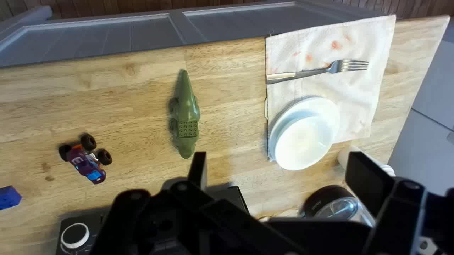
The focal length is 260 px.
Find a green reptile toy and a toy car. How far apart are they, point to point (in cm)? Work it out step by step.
Green reptile toy: at (188, 117), depth ≈ 41.8 cm
Toy car: at (84, 160), depth ≈ 43.3 cm
Gap in the image plane ≈ 18.9 cm
Depth gap = 43.3 - 41.8 = 1.5 cm
Total distance = √(gap in the image plane² + depth gap²) = √(18.9² + 1.5²) = 19.0 cm
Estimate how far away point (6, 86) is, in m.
0.372
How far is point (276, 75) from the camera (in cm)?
48.4
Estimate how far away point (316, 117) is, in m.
0.534
